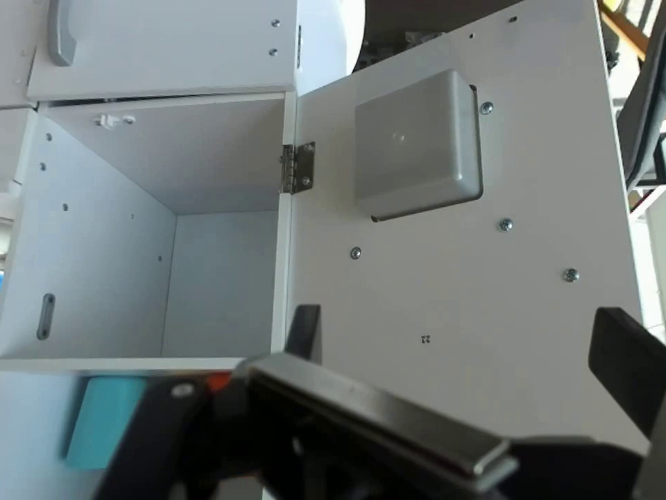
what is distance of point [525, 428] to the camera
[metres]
~0.28 m
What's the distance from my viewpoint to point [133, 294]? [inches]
~25 in
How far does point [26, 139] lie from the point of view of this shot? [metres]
~0.49 m
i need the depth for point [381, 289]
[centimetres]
~36 cm
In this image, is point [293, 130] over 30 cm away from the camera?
yes
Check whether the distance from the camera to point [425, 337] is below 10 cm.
no
